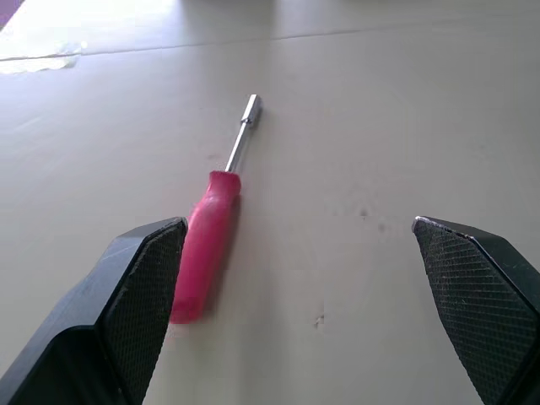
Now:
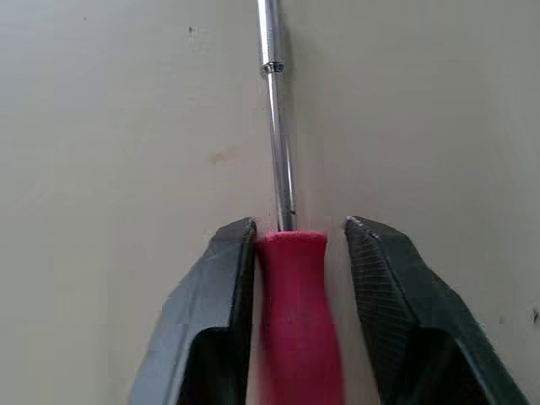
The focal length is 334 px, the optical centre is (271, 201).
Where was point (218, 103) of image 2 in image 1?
[203, 135]
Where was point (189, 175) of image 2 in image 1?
[186, 163]
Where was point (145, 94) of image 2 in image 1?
[167, 132]
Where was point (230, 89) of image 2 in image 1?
[209, 129]
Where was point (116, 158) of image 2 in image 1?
[150, 157]
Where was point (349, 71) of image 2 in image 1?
[267, 122]
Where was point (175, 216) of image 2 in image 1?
[177, 179]
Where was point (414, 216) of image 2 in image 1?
[296, 177]
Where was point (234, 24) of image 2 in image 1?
[213, 105]
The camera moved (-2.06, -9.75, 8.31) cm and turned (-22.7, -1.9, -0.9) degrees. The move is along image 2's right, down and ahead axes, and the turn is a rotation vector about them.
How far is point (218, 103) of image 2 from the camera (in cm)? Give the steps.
Same point in image 1: (203, 135)
Lens distortion: small
With the camera's turn undone = (203, 135) rotated by (22.7, 1.9, 0.9) degrees = (206, -23)
Shift in y = -23 - 103 = -126 px
Pixels from centre = -23 - 201 = -224 px
Depth = (focal length × move down - pixels from centre × move ahead) / shift = (334 × (-9.75) - (-224) × 8.31) / (-126) = (-3256.5 - (-1861.44)) / (-126) = -1395.06 / (-126) = 11.1 cm
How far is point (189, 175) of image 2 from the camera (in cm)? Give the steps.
Same point in image 1: (186, 163)
Lens distortion: small
With the camera's turn undone = (186, 163) rotated by (22.7, 1.9, 0.9) degrees = (189, 14)
Shift in y = 14 - 175 = -161 px
Pixels from centre = 14 - 201 = -187 px
Depth = (focal length × move down - pixels from centre × move ahead) / shift = (334 × (-9.75) - (-187) × 8.31) / (-161) = (-3256.5 - (-1553.97)) / (-161) = -1702.53 / (-161) = 10.6 cm
